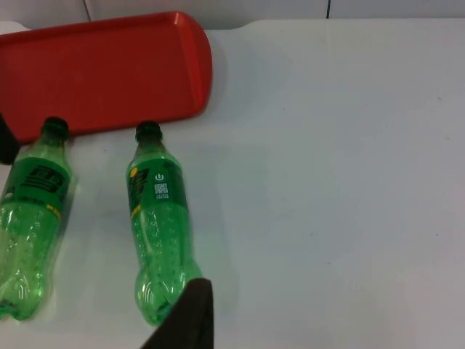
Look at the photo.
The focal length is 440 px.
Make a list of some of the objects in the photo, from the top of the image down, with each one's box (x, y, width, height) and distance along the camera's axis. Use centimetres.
- red tray: [0, 12, 212, 131]; 64.8 cm
- green plastic bottle: [0, 117, 72, 203]; 43.6 cm
- green plastic bottle: [126, 121, 75, 204]; 41.4 cm

